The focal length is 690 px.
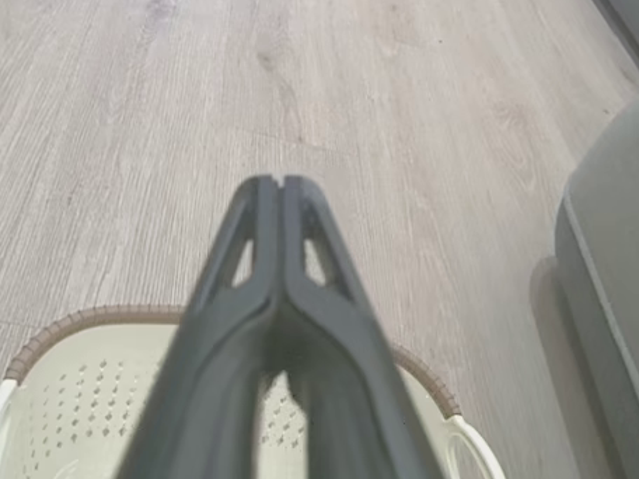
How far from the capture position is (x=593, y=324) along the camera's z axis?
2.242 ft

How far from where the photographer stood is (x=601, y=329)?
2.184ft

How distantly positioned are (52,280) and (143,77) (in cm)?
30.9

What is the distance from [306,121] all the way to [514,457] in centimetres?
44.4

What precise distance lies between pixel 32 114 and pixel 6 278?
0.21 meters

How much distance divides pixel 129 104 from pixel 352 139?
0.28 metres

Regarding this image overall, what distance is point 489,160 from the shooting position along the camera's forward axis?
3.105 ft

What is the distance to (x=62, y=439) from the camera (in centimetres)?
50.8

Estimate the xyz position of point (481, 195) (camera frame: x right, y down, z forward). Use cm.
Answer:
(20.6, -5.8, 89.2)

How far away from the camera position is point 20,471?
1.525 ft

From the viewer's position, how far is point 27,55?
0.77 metres

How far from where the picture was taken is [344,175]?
32.43 inches

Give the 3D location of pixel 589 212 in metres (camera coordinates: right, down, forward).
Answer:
(0.269, -0.029, 0.701)

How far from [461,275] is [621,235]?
0.624 feet

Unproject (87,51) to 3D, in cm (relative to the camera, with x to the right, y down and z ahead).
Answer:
(-28.6, -23.0, 80.9)

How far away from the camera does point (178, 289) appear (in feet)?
2.11

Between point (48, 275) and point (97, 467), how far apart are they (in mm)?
178

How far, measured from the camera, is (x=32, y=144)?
0.69m
